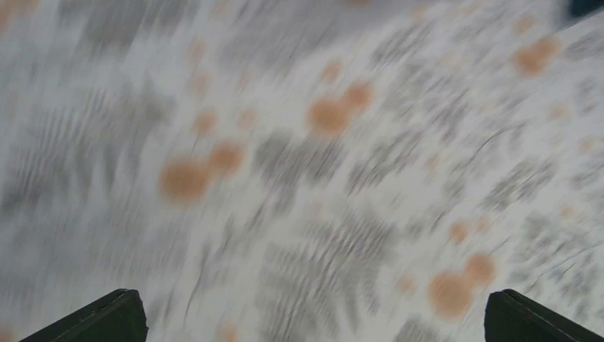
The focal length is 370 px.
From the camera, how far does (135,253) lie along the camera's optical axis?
290 millimetres

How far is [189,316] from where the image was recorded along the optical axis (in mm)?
280

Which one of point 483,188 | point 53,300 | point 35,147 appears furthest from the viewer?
point 483,188

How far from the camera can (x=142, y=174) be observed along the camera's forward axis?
1.026ft

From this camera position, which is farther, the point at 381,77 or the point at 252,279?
the point at 381,77

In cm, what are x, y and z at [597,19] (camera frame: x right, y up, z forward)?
(38.7, 19.9, 47.2)

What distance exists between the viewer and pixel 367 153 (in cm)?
35.2

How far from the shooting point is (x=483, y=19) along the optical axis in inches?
17.28

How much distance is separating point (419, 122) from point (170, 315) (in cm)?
28.8

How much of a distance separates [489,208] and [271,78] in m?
0.248

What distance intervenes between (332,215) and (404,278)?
0.082 meters

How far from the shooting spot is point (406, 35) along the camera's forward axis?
411 mm

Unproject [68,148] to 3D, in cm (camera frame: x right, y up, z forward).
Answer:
(-19.7, 1.8, 31.1)

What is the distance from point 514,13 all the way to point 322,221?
368mm

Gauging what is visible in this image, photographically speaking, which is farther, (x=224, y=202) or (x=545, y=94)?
(x=545, y=94)

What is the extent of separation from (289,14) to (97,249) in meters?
0.292

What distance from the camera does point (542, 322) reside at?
0.071 metres

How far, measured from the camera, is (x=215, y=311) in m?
0.284

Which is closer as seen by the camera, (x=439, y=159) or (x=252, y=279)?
(x=252, y=279)

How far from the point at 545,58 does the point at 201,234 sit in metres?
0.439

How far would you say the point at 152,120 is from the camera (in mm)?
331

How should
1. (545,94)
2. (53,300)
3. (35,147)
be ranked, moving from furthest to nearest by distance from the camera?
(545,94) → (35,147) → (53,300)

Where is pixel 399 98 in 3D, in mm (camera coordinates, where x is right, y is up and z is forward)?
(101, 74, 380)
